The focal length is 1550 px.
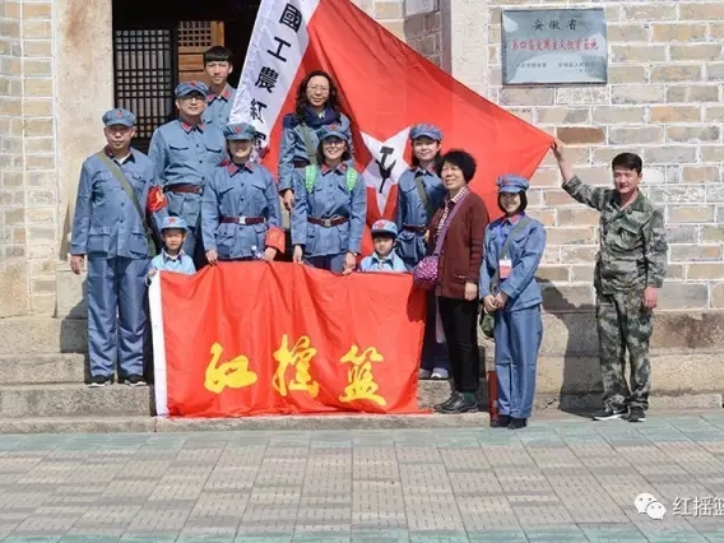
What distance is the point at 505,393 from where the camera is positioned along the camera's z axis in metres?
10.1

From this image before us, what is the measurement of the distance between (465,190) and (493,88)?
157 cm

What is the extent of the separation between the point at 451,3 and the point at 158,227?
2.89 m

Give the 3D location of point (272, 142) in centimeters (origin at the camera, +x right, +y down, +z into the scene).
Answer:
(-65, -94, 1122)

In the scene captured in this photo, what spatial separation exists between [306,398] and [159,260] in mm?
1363

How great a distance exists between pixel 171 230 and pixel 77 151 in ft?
7.38

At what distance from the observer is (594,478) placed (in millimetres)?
8563

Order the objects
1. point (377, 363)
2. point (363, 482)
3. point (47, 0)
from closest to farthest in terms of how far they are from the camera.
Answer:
1. point (363, 482)
2. point (377, 363)
3. point (47, 0)

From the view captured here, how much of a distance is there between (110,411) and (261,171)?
1.92 m

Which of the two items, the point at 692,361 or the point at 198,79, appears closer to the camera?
the point at 692,361

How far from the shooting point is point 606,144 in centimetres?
1172

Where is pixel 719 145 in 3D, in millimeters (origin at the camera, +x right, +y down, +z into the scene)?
(2686, -943, 11682)

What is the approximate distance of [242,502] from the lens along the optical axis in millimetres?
8098

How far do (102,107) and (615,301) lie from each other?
4451mm

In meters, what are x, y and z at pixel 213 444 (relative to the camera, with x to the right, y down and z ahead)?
(-0.92, 1.07, 9.65)

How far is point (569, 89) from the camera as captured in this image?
460 inches

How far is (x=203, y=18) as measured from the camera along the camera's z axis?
44.7 ft

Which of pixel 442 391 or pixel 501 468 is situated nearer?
pixel 501 468

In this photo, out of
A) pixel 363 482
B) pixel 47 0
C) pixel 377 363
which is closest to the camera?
pixel 363 482

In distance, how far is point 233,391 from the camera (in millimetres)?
10323

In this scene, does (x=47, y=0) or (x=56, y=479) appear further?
(x=47, y=0)

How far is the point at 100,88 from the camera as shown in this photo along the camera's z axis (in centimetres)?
1231

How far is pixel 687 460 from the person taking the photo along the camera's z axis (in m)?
8.97
